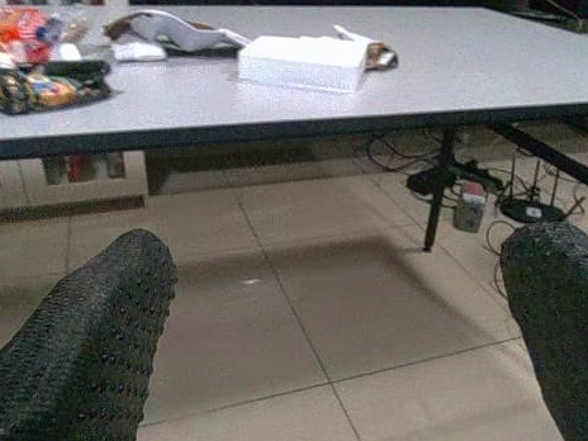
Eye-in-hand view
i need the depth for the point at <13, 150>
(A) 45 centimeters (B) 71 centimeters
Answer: A
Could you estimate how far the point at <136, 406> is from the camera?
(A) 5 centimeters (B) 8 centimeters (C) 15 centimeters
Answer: B
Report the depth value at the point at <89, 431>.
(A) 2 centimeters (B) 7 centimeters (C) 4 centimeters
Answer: B
